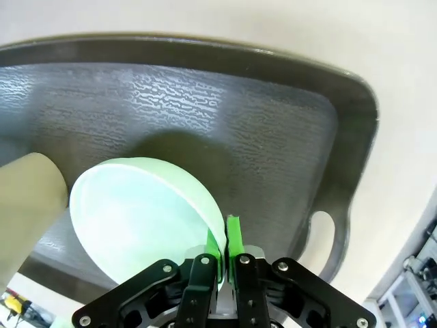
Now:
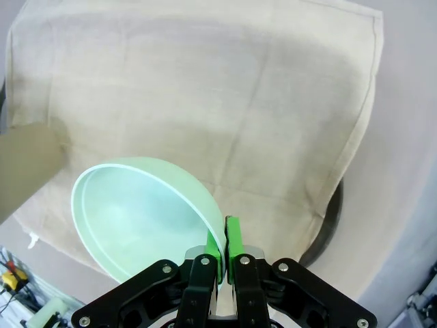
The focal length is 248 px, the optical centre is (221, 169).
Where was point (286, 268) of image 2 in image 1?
on the gripper
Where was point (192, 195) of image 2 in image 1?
moved
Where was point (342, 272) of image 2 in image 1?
[346, 285]
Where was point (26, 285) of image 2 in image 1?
[31, 306]
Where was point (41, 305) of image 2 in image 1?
[48, 323]
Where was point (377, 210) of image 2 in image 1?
[382, 228]
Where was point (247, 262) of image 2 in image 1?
on the gripper
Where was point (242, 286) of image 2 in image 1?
on the gripper
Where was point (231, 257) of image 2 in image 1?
on the gripper
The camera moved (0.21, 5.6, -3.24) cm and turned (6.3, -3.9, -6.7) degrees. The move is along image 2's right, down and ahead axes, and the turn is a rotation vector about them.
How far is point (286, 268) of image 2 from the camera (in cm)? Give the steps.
Match in image 1: it moves with the camera, so can't triangulate
Estimated depth ≈ 10.1 cm
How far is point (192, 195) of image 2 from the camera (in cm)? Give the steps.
Match in image 1: it moved, so can't triangulate
Estimated depth ≈ 11.7 cm
